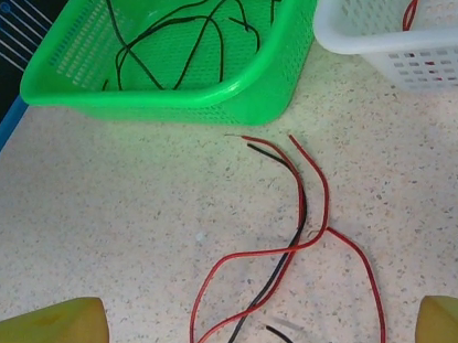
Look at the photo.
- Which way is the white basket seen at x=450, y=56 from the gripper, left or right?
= right
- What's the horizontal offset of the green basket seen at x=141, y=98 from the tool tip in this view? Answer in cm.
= left: 10.2
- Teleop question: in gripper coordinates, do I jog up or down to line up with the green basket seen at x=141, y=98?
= down
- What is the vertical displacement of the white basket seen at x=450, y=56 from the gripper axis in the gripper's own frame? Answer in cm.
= up: 0.8
